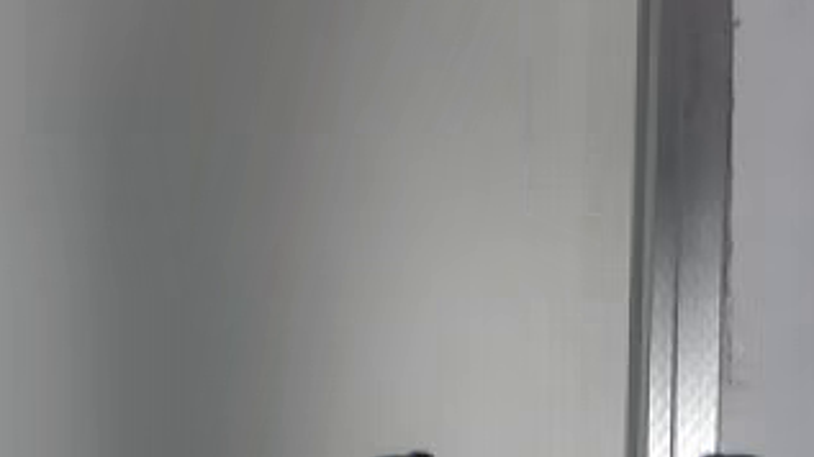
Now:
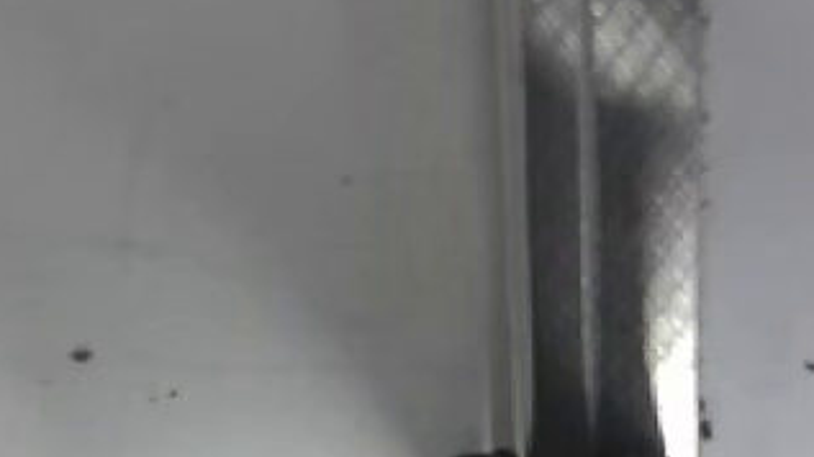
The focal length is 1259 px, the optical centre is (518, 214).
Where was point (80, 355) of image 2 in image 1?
out of view
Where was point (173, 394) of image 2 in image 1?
out of view
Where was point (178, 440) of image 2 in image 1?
out of view
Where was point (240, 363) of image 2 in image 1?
out of view
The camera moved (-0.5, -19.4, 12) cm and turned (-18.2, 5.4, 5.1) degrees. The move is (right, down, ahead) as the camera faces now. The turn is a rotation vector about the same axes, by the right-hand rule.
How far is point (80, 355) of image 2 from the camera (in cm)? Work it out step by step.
Match in image 1: out of view, so can't triangulate
Depth by eye ≈ 12.6 cm
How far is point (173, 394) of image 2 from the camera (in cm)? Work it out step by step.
Match in image 1: out of view, so can't triangulate
Depth by eye ≈ 12.7 cm
